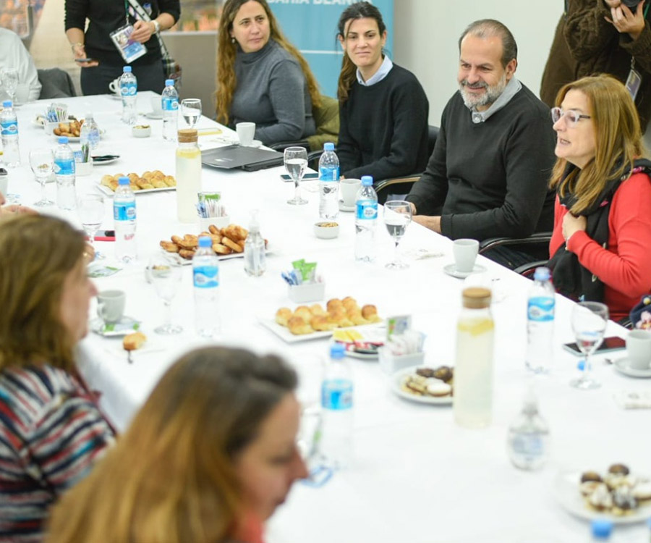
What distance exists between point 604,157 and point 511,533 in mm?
1571

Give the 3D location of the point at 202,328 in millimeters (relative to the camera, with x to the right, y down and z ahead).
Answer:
(-268, 124, 2152)

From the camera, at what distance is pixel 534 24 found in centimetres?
538

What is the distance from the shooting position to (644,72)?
3.98 meters

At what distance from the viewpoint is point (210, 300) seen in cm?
213

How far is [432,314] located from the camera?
89.8 inches

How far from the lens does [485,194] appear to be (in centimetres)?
354

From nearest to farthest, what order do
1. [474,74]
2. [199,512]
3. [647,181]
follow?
[199,512]
[647,181]
[474,74]

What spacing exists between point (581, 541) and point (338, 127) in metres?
3.80

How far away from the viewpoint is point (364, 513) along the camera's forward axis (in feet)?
4.77

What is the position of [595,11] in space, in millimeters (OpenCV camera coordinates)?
(1080, -1039, 3936)

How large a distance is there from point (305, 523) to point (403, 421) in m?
0.37

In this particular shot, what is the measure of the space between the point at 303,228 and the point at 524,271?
686 millimetres

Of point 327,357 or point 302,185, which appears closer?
point 327,357

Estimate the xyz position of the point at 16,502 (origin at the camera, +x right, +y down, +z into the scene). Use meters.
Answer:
(-0.43, 0.32, 1.36)

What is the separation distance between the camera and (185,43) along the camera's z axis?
7.44 metres

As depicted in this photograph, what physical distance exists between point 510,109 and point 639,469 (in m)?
2.02

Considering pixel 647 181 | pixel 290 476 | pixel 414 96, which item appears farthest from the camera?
pixel 414 96

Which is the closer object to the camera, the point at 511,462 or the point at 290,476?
the point at 290,476

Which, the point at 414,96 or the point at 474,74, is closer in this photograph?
the point at 474,74

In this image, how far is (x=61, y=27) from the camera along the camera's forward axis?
7027mm

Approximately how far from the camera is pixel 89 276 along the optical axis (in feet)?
8.28

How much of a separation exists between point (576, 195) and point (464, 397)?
125 centimetres
